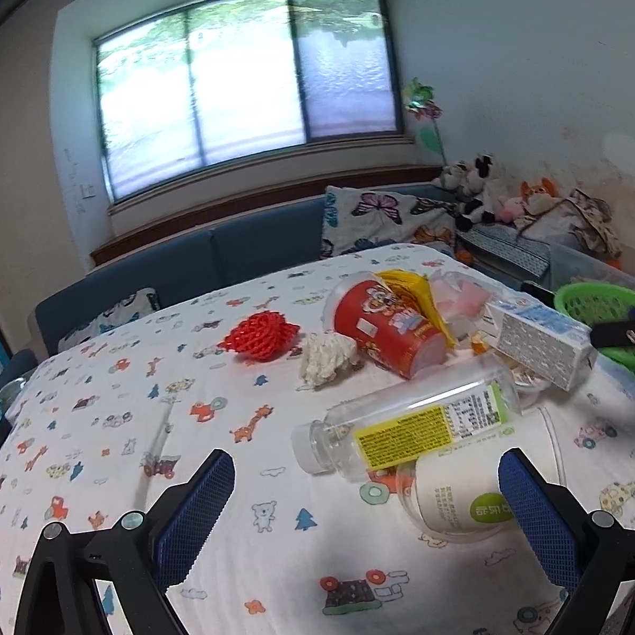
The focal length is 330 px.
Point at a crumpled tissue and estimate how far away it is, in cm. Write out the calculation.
Position in the image: (327, 358)
Endpoints: (299, 367), (355, 341)
Size in the image = √((355 - 299)² + (367 - 341)²) = 62 px
Real size ≈ 6.3 cm
Depth = focal length × real size / size in the image = 330 × 6.3 / 62 = 33.5 cm
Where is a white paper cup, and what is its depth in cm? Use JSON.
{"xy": [476, 493], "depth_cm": 15.7}
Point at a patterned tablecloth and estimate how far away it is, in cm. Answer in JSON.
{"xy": [99, 424], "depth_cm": 32.3}
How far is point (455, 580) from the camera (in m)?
0.17
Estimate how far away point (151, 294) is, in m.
1.16
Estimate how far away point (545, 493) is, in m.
0.08
